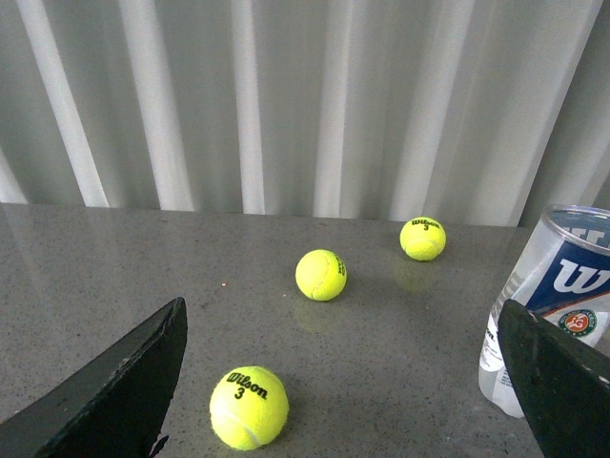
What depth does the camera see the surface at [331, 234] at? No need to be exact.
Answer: 0.67 metres
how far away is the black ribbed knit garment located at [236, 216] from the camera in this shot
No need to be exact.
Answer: black ribbed knit garment not found
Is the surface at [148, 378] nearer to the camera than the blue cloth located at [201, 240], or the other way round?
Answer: no blue cloth in view
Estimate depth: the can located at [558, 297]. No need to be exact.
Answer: 0.31 metres
